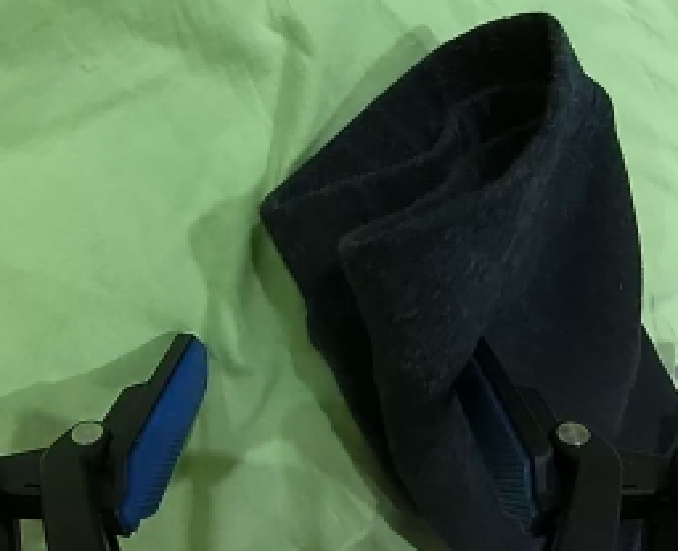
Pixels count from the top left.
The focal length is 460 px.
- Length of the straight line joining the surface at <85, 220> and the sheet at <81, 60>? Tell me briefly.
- The distance is about 4.2 cm.
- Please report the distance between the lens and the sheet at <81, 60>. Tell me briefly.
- Around 9.4 cm.
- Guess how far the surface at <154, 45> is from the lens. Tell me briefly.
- Approximately 10.4 cm.
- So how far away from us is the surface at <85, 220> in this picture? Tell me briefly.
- The surface at <85, 220> sits about 10.4 cm away.
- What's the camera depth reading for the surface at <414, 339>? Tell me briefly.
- It's roughly 10.2 cm from the lens.
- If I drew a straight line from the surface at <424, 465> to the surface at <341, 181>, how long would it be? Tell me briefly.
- My estimate is 8.6 cm.
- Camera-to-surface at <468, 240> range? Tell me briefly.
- That's 10.0 cm.
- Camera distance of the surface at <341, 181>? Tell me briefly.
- I'd estimate 12.9 cm.
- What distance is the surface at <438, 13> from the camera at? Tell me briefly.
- 15.0 cm from the camera.
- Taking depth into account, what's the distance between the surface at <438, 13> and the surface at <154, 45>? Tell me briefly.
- Just about 10.7 cm.
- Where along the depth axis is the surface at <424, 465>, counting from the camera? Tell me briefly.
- Looks like 12.1 cm.
